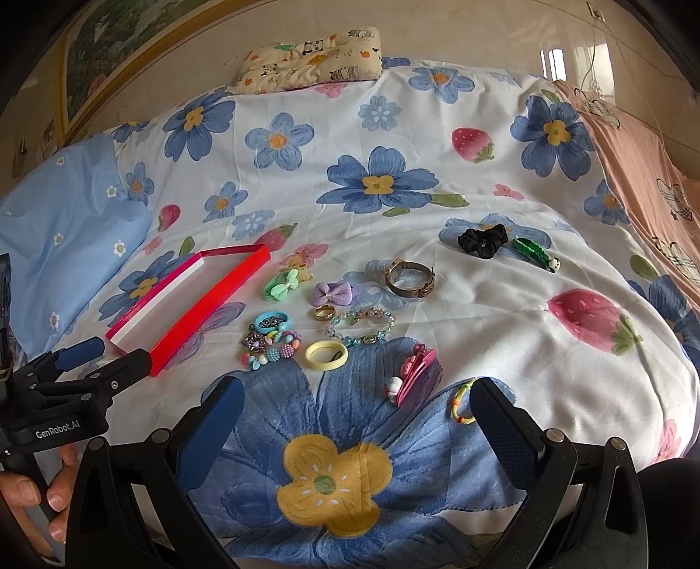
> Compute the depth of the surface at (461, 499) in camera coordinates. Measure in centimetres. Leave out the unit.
12.2
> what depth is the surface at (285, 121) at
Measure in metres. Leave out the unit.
0.582
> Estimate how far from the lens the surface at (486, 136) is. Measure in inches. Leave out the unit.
21.6
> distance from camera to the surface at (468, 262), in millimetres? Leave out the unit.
318
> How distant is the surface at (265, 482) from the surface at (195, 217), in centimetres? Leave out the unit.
76.2
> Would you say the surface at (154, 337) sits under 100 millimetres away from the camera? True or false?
False.
